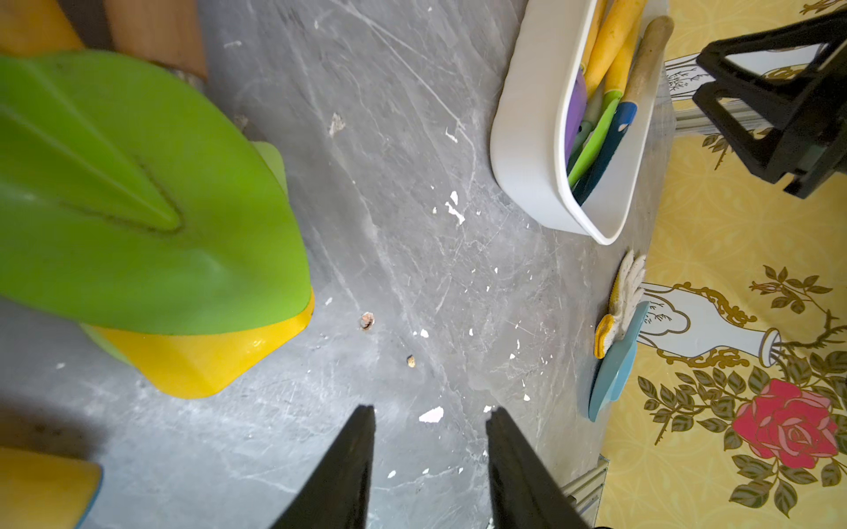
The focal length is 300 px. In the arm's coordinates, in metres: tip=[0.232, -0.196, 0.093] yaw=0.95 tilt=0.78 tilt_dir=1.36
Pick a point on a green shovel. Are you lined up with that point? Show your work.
Green shovel: pixel (137, 183)
Going straight down, the gripper lands at: (315, 334)
Offset right in the image ≈ -0.058 m
Offset up in the image ≈ 0.071 m
Image right, in the arm's axes = (cos(yaw), sin(yaw)) = (cos(0.95), sin(0.95)) = (0.582, 0.813)
Image up, in the arm's axes = (-sin(yaw), cos(yaw)) = (-0.813, 0.582)
Move = offset right × image right + offset up × image up = -0.058 × (0.582, 0.813) + 0.071 × (-0.813, 0.582) = (-0.091, -0.006) m
New position = tip + move = (0.232, -0.196) + (-0.091, -0.006) = (0.141, -0.202) m
Length of the move = √((-0.091)² + (-0.006)²) = 0.091 m
Lined up (within 0.02 m)? 0.091 ≥ 0.02, so no
